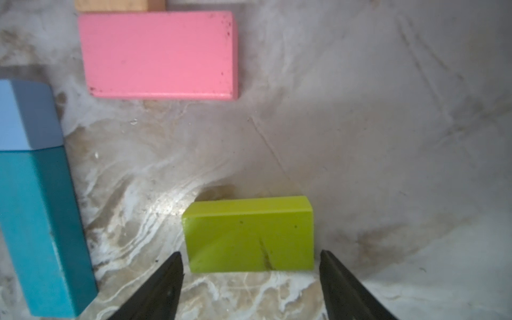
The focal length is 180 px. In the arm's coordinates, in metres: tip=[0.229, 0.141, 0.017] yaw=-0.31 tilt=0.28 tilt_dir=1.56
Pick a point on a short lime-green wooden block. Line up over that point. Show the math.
Short lime-green wooden block: at (249, 235)
Spot straight below the gripper: (253, 261)
Error right in the picture ≈ -0.001 m
Error up in the picture ≈ 0.021 m
Picture right, in the arm's axes = (cos(yaw), sin(yaw)) = (cos(-0.31), sin(-0.31)) = (0.952, -0.305)
Picture up, in the arm's axes = (-sin(yaw), cos(yaw)) = (0.305, 0.952)
Move = error right · picture right + error up · picture up = -0.001 · (0.952, -0.305) + 0.021 · (0.305, 0.952) = (0.005, 0.020) m
New position = tip + move = (0.229, 0.141) + (0.005, 0.020) = (0.234, 0.161) m
Distance to move = √(0.005² + 0.020²) = 0.021 m
Lined up before the move (within 0.02 m)? 0.021 ≥ 0.02, so no
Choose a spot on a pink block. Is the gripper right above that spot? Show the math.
Pink block: at (153, 55)
Spot straight below the gripper: (253, 261)
Error right in the picture ≈ -0.040 m
Error up in the picture ≈ 0.092 m
Picture right, in the arm's axes = (cos(yaw), sin(yaw)) = (cos(-0.31), sin(-0.31)) = (0.952, -0.305)
Picture up, in the arm's axes = (-sin(yaw), cos(yaw)) = (0.305, 0.952)
Move = error right · picture right + error up · picture up = -0.040 · (0.952, -0.305) + 0.092 · (0.305, 0.952) = (-0.010, 0.100) m
New position = tip + move = (0.229, 0.141) + (-0.010, 0.100) = (0.219, 0.241) m
Distance to move = √((-0.010)² + 0.100²) = 0.100 m
Lined up (within 0.02 m)? 0.100 ≥ 0.02, so no
